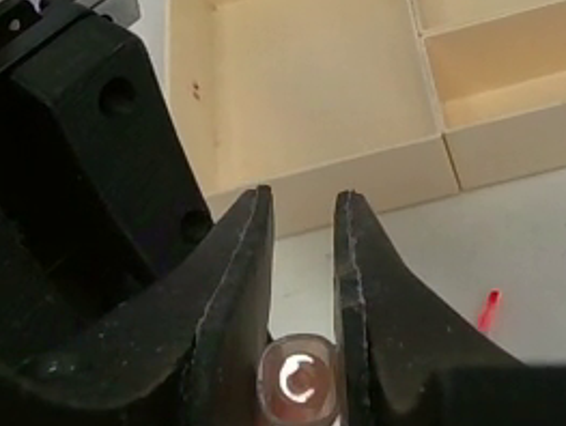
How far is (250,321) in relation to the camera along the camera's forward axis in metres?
0.107

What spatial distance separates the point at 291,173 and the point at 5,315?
1.131ft

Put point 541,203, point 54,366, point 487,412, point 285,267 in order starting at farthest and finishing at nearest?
point 285,267, point 541,203, point 54,366, point 487,412

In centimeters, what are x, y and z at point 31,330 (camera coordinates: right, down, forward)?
(-4.3, 2.0, 15.0)

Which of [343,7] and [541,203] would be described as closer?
[541,203]

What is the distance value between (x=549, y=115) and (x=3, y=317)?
0.373 m

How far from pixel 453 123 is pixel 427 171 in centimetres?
6.3

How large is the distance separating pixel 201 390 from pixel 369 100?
1.680ft

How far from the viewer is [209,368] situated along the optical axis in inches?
3.08

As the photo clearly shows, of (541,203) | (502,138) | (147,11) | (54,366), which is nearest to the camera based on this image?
(54,366)

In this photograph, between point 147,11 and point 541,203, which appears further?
point 147,11

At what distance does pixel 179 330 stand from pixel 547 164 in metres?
0.448

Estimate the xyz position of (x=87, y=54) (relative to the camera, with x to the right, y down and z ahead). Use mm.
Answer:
(-34, -28, 148)

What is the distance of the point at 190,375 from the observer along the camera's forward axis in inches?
2.97

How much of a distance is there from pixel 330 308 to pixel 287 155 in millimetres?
114

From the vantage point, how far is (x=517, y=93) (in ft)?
1.769

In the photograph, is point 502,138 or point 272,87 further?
point 272,87

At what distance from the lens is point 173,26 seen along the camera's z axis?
0.580 m

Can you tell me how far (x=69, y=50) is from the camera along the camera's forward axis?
0.489ft

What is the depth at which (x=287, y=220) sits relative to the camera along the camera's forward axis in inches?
20.94

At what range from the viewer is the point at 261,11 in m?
0.643

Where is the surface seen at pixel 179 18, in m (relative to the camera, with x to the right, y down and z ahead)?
(-0.073, -0.138, 0.592)

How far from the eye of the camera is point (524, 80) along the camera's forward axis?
1.769 feet
